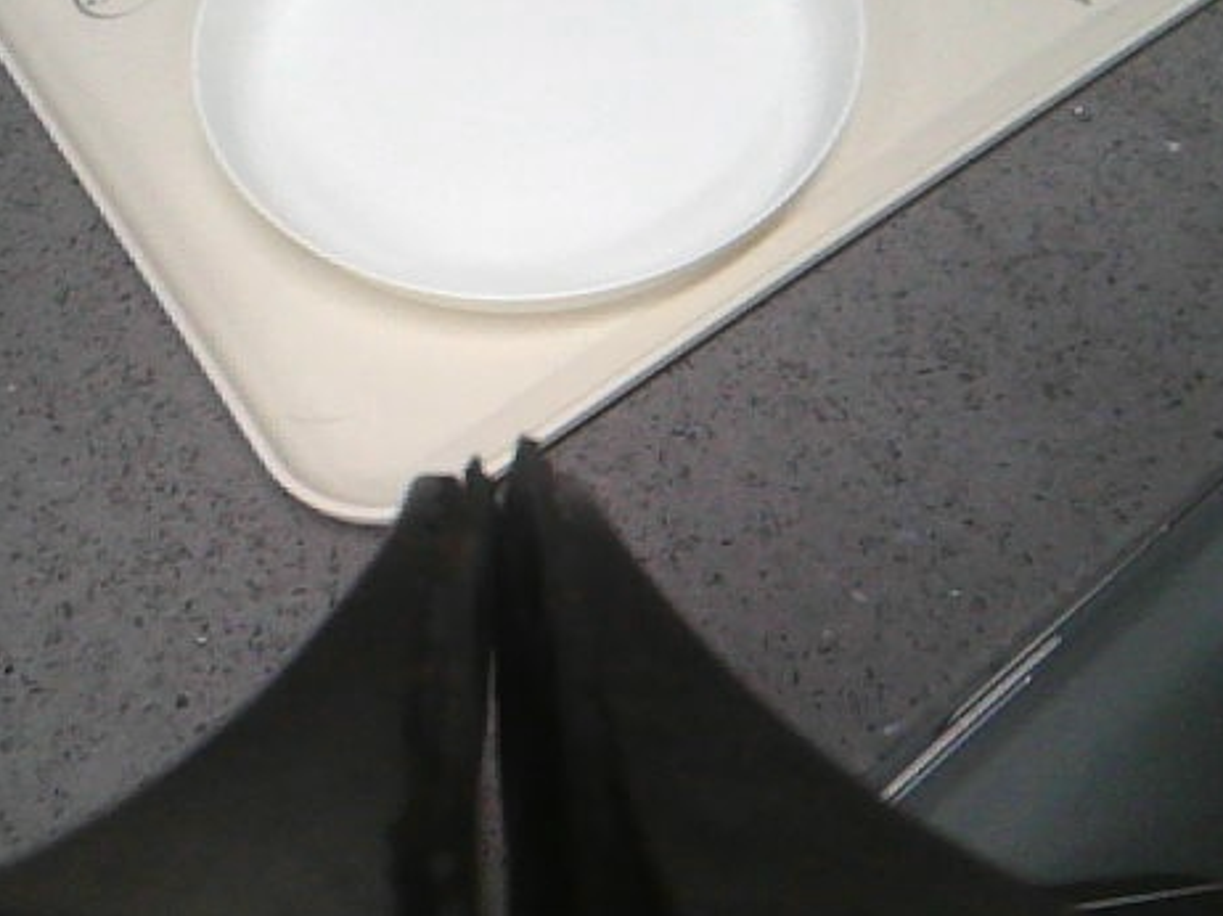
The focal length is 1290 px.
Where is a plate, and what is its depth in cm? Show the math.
Location: (530, 54)
Edges: (194, 54), (861, 54)
Apparent size = 861 − 194 = 667 px
Physical size ≈ 18.1 cm
Distance from the camera = focal length × physical size / apparent size = 1290 × 18.1 / 667 = 35.0 cm
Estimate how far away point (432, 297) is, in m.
0.32
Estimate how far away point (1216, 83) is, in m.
0.35
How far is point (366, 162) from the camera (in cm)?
35.3
